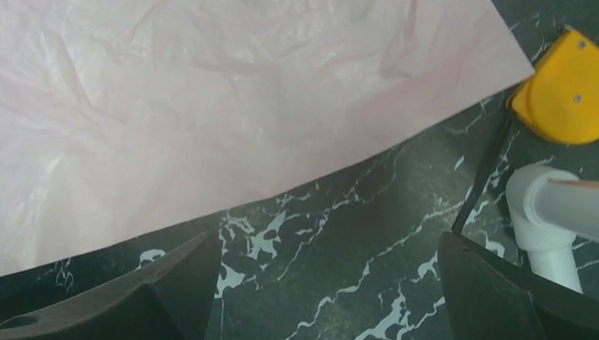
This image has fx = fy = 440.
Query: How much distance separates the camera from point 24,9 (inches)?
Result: About 12.1 in
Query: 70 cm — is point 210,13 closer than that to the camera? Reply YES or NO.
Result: YES
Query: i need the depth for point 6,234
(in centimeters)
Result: About 28.9 cm
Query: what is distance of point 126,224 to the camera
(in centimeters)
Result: About 28.4 cm
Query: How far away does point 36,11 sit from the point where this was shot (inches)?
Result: About 12.0 in
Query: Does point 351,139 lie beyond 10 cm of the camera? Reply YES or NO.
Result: YES
